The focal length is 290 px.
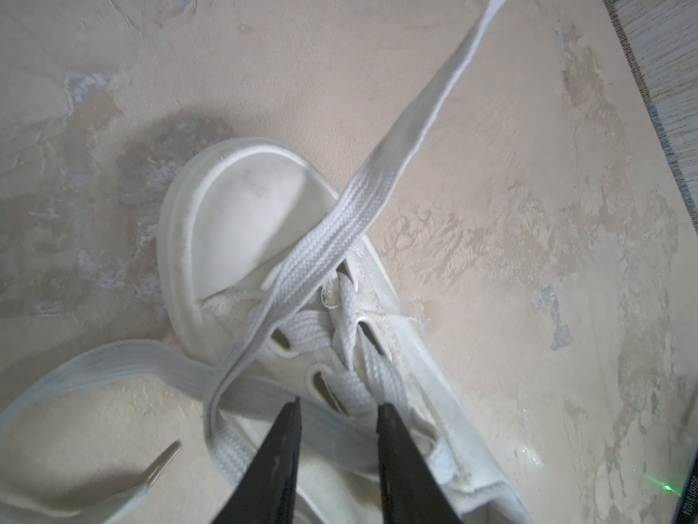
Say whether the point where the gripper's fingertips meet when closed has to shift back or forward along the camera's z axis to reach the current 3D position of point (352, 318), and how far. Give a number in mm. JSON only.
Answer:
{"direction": "forward", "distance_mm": 18}

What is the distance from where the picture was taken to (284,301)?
0.338 ft

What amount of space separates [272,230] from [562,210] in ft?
0.953

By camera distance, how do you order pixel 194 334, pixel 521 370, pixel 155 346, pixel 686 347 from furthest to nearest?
pixel 686 347 > pixel 521 370 > pixel 155 346 > pixel 194 334

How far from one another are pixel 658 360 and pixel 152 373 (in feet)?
1.580

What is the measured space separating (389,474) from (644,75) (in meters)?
0.586

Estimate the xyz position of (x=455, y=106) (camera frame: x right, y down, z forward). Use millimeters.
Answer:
(85, -116, 234)

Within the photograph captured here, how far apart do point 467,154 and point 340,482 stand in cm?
22.3

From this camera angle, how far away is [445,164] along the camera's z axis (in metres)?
0.225

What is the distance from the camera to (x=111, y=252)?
0.436ft

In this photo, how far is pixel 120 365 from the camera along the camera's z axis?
0.129m

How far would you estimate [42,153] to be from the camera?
0.407 feet

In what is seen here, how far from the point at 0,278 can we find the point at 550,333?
0.357m

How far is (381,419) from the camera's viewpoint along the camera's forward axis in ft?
0.293

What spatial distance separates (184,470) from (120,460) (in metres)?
0.028

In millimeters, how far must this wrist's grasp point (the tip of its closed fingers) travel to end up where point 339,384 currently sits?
13

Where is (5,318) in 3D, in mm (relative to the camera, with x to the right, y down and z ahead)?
(-142, 22, 116)

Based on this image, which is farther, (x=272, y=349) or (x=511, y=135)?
(x=511, y=135)

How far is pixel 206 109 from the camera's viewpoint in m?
0.154

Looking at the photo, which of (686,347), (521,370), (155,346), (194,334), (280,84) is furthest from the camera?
(686,347)

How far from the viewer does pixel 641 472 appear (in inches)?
12.09

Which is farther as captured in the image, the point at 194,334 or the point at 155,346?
the point at 155,346

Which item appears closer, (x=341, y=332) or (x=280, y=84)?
(x=341, y=332)

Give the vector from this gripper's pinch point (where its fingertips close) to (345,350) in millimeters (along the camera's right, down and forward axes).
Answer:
(3, -18, 14)

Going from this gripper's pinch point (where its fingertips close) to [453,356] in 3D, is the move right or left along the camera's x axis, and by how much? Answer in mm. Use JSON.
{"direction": "right", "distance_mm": 79}

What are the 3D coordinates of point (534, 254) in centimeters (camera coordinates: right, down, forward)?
(16.3, -0.7, 26.3)

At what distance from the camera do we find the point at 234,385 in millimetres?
106
